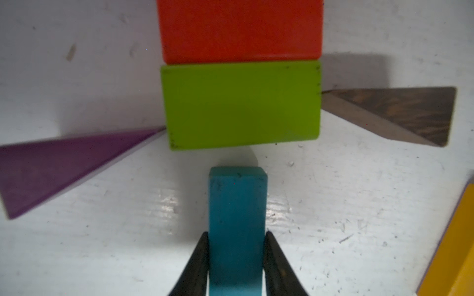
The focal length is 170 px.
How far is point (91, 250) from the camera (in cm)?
9.7
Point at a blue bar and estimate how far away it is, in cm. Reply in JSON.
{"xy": [237, 202], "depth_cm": 8.4}
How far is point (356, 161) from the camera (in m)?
0.105
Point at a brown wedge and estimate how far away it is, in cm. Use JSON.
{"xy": [400, 115], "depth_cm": 7.2}
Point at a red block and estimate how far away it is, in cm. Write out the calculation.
Position in the image: (241, 30)
Endpoints: (160, 32), (322, 32)
Size in pixels = 322 - 160 = 162 px
True size: about 5.9 cm
Depth = focal length * true size / size in pixels = 170 * 5.9 / 162 = 6.2 cm
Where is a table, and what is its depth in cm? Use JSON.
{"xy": [102, 243], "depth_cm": 9.7}
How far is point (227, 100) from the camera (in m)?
0.063
